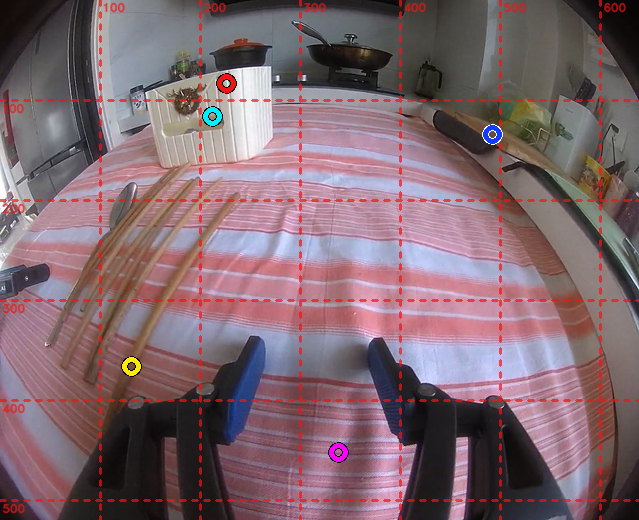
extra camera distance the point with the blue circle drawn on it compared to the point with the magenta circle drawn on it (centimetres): 19.6
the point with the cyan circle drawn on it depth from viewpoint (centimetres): 23.2
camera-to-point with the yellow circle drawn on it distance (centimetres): 10.6
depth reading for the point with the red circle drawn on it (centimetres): 20.0
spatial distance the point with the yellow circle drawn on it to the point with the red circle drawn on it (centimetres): 28.7
